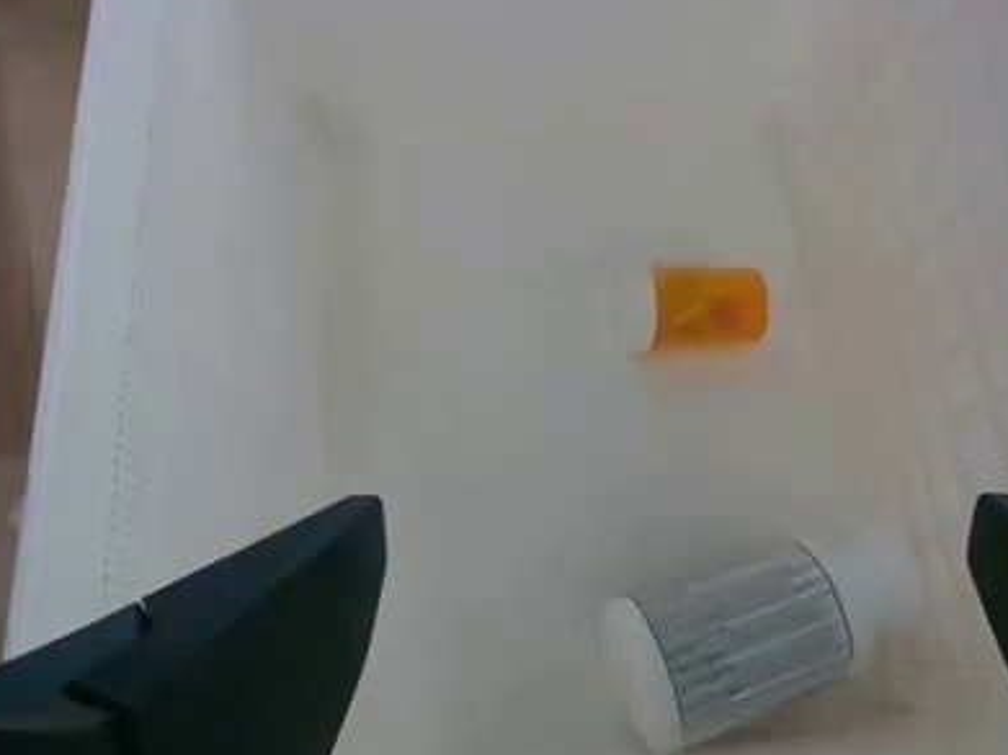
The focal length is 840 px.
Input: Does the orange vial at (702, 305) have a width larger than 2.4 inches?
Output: no
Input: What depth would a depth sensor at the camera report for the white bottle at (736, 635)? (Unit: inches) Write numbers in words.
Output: thirteen inches
